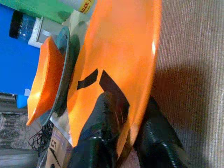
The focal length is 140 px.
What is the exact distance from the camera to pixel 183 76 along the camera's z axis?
0.342ft

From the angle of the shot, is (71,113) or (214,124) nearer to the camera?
(214,124)

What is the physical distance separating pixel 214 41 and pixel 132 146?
0.286ft

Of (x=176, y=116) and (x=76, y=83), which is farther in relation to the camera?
(x=76, y=83)

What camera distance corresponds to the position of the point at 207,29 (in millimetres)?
101

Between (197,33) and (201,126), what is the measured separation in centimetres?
6.7

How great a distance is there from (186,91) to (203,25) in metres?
0.050

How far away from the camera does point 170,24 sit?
12.6 cm

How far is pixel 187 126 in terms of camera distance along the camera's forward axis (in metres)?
0.092

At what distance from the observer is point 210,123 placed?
83 millimetres

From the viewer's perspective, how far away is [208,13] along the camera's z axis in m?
0.103

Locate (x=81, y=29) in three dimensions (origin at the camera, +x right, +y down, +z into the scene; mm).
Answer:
(-69, -122, 323)

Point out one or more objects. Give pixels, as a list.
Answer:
- orange plate (115,45)

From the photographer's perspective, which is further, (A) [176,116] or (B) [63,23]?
(B) [63,23]

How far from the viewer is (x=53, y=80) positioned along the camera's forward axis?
24.0 cm

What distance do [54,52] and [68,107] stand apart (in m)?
0.102

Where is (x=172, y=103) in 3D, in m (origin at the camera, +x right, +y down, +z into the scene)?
(0.045, 0.015, 0.104)

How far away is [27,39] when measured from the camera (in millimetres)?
500
